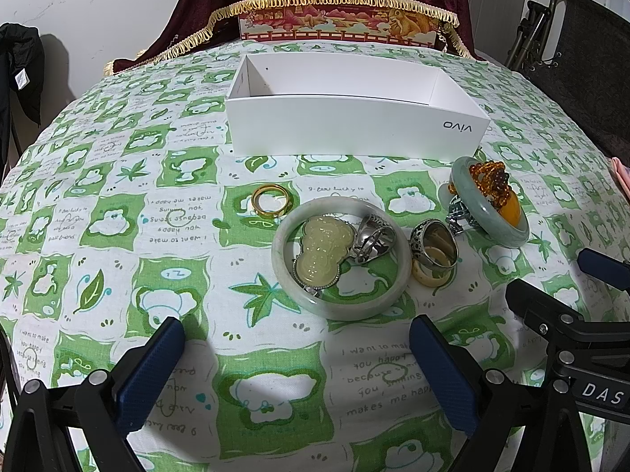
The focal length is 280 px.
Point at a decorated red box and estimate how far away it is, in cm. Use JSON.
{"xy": [337, 23], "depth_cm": 40.0}
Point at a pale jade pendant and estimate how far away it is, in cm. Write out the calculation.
Position in the image: (323, 251)
Edges: (300, 246), (344, 259)
Span in pixels = √((344 - 300)² + (259 - 246)²) = 46 px
Actual span ≈ 2.3 cm
Distance from the camera = focal length · actual span / span in pixels = 280 · 2.3 / 46 = 14.0 cm
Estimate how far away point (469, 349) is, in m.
0.103
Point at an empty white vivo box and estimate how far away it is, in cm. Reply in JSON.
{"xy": [355, 110], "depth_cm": 15.4}
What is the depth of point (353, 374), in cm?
10.1
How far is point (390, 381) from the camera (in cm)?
9.8
